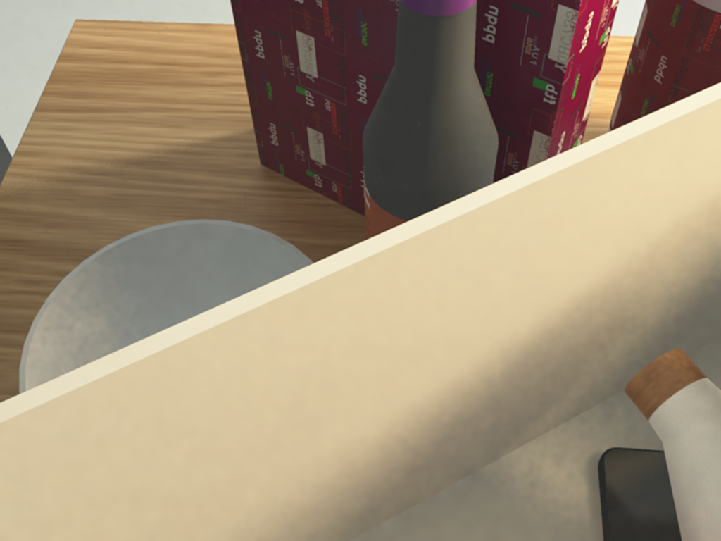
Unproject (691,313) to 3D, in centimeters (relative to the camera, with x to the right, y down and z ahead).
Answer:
(16.1, 2.1, 40.0)

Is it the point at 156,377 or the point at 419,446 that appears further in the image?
the point at 419,446

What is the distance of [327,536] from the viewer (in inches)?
14.81

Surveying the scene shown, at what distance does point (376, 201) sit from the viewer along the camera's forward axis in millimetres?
372

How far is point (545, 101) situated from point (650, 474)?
0.189m

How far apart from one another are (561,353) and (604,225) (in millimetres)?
87

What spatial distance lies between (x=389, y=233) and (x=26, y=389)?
253mm

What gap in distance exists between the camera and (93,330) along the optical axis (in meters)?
0.450

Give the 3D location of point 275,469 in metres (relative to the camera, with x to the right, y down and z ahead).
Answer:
(-0.030, 0.071, 0.296)

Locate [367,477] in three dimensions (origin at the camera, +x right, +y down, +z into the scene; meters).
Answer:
(0.003, 0.087, 0.347)

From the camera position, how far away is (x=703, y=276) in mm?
370

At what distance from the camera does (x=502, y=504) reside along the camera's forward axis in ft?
1.326

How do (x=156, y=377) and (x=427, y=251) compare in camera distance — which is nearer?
(x=156, y=377)

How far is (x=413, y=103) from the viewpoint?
0.328m

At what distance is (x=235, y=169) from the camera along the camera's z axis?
546 millimetres

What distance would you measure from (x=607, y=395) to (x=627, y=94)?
17.0cm

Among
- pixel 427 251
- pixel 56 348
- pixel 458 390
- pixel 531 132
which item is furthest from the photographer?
pixel 56 348

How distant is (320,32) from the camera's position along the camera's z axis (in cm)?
41.9

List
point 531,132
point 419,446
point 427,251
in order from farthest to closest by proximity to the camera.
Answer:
point 531,132 > point 419,446 > point 427,251

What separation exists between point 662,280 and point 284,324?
19.1 cm

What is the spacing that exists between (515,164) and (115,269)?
0.224 m

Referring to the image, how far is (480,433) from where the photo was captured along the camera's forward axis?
1.234 ft
